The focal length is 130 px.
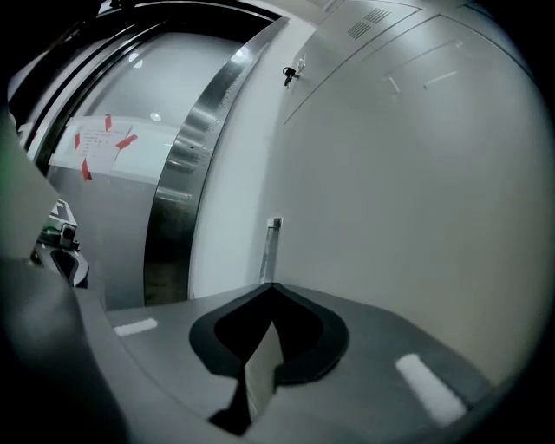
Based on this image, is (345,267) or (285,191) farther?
(285,191)

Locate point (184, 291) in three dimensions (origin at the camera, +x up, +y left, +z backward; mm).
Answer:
(-118, 154, -173)

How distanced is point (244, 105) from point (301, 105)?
171 millimetres

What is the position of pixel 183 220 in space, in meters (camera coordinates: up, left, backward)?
(0.000, 0.150, -0.182)

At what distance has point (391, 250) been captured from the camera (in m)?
0.061

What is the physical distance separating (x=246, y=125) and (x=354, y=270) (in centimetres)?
31.6

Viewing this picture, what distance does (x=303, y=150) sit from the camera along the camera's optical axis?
138 mm

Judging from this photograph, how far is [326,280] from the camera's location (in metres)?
0.095

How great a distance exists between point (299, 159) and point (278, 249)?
0.103 m

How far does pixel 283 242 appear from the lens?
0.138 metres

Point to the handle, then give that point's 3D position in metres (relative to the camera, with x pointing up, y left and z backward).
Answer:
[273, 247], at (-0.031, 0.005, -0.148)

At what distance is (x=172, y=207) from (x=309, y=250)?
206 millimetres

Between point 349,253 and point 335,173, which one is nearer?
point 349,253

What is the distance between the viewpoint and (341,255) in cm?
9.0

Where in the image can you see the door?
[399,174]

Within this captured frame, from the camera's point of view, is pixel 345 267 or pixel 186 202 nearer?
pixel 345 267

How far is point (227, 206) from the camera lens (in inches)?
8.91

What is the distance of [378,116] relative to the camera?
2.89 inches

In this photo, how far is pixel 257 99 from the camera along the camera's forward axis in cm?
25.7
